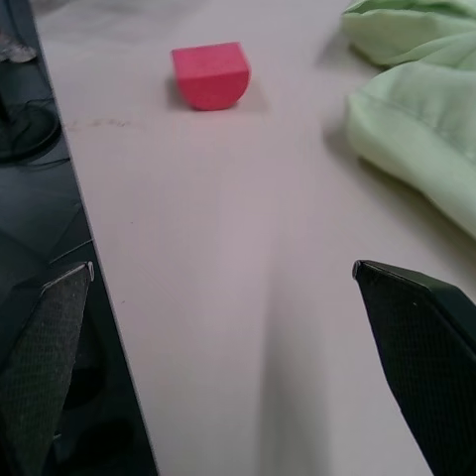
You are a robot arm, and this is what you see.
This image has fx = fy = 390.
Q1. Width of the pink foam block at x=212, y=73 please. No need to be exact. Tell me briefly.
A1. Measured across, the pink foam block at x=212, y=73 comes to 0.05 m.

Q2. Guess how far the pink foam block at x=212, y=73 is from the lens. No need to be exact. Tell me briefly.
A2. The pink foam block at x=212, y=73 sits 0.25 m from the camera.

